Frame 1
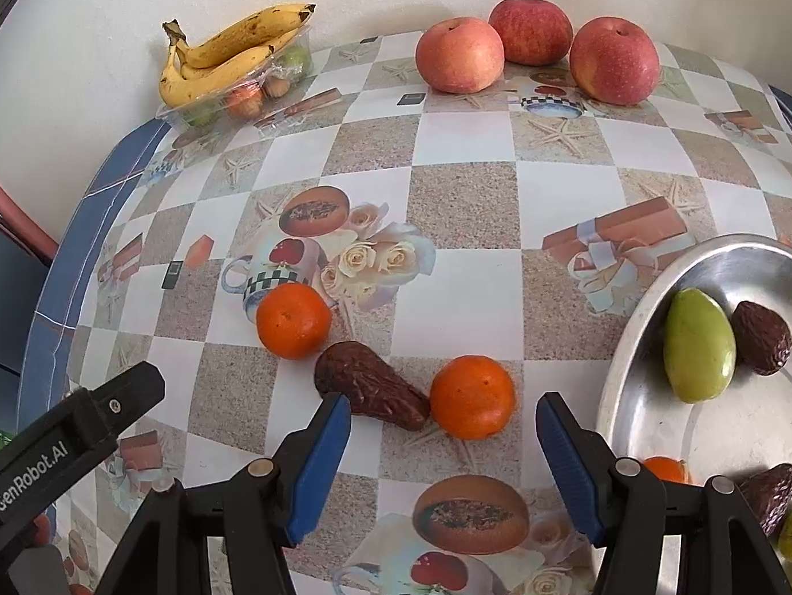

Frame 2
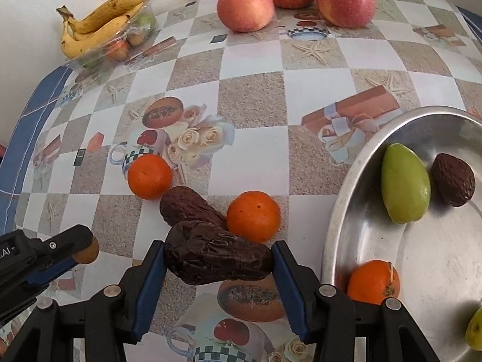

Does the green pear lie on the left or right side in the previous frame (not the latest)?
Right
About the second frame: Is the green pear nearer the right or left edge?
Right
